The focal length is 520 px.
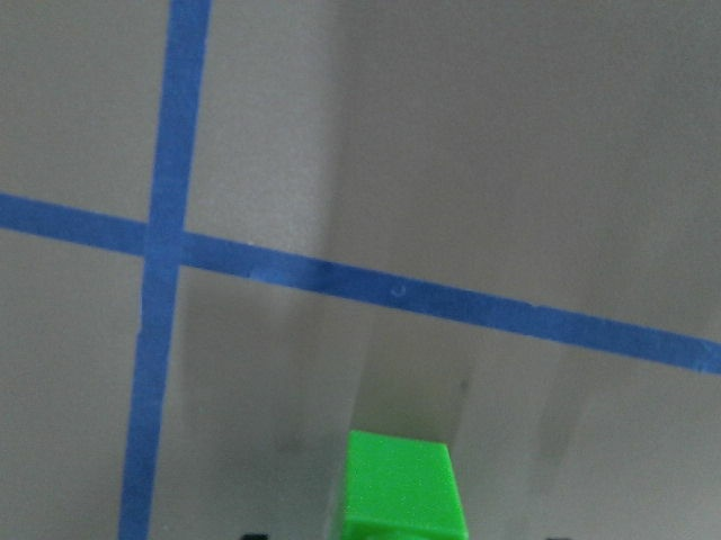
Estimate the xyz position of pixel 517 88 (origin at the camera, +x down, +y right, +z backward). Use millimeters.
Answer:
(-46, 40, -134)

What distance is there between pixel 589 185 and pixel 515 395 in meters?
0.066

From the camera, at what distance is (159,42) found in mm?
131

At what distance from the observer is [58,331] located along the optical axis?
154 millimetres

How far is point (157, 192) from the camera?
0.466 ft

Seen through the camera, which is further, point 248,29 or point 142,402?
point 142,402

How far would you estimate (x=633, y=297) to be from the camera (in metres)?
0.150

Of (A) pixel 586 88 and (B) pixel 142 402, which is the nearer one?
(A) pixel 586 88

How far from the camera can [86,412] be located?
0.530 feet

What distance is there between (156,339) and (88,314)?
0.81 inches

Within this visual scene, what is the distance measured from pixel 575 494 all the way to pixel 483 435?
38 mm

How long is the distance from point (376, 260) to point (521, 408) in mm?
65

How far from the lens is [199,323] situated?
153 mm

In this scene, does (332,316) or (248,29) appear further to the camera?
(332,316)

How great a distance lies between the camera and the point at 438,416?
161 mm

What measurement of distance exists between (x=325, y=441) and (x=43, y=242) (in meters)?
0.101

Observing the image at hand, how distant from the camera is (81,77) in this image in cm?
13.3

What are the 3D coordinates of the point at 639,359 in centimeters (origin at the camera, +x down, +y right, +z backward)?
(2.7, 8.3, -15.6)

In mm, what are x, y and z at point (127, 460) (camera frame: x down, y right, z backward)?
(62, -75, -166)

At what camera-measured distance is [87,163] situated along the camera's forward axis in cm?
14.0

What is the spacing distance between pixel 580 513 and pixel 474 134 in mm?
128
